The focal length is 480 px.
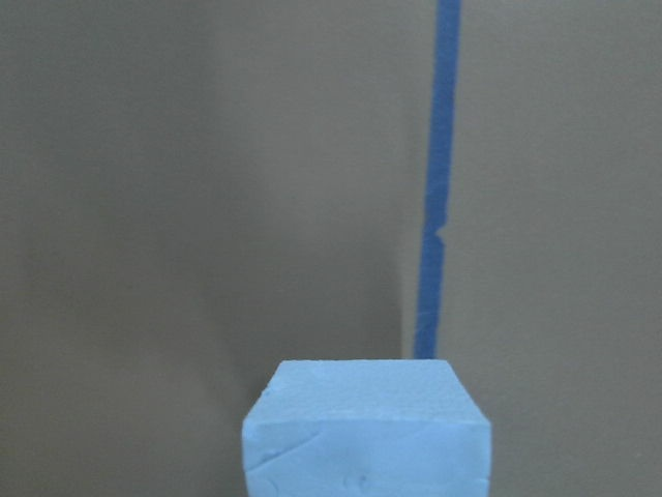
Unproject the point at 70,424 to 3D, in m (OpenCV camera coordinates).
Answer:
(-0.113, 0.075, 0.207)

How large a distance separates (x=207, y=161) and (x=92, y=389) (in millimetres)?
110

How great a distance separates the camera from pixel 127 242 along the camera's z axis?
0.661 ft

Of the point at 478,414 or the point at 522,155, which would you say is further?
the point at 522,155

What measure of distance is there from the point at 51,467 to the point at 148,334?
0.074 m

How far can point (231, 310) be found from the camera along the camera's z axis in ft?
0.667

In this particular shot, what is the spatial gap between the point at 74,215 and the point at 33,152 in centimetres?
3.1

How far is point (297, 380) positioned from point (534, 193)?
126 mm

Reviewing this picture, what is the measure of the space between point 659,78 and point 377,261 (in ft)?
0.449

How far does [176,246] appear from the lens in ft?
0.662

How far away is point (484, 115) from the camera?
7.72 inches

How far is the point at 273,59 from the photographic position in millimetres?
195

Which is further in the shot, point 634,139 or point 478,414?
point 634,139

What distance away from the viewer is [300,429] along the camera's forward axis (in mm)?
114

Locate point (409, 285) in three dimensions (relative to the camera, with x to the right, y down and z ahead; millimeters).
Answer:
(33, 15, 202)

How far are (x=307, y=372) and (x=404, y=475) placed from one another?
0.046 m

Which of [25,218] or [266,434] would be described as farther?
[25,218]

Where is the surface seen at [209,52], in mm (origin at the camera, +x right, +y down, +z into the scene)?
(-49, -81, 195)

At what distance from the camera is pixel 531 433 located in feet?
0.677

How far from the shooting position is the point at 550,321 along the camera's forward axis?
0.202 meters

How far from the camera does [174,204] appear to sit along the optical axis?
0.657ft
